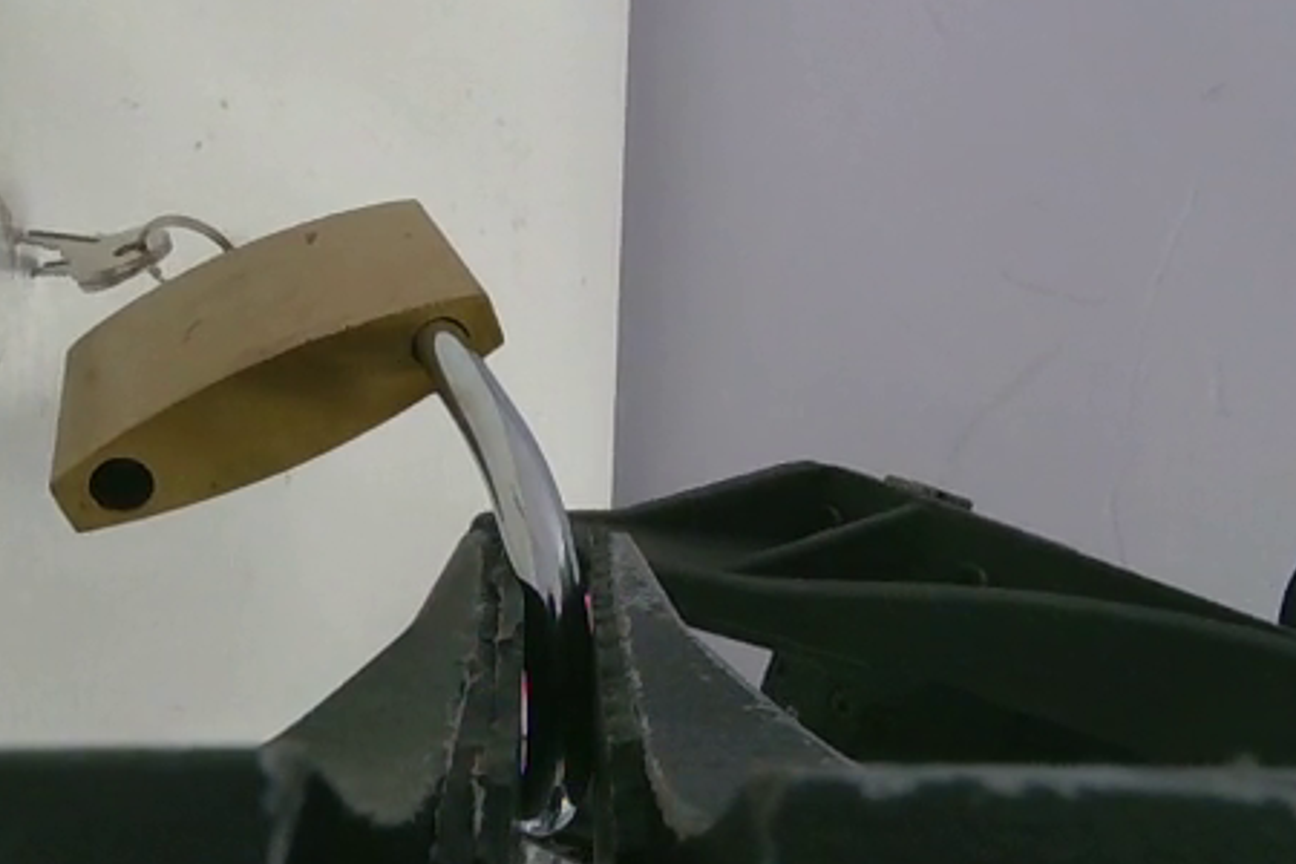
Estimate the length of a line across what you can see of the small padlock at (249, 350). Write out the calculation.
Actual size ≈ 3.3 cm
Edge pixels: (208, 260), (301, 462)
Size in the image = √((301 - 208)² + (462 - 260)²) = 222 px
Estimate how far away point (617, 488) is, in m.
0.751
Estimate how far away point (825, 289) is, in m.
0.703
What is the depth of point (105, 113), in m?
0.260
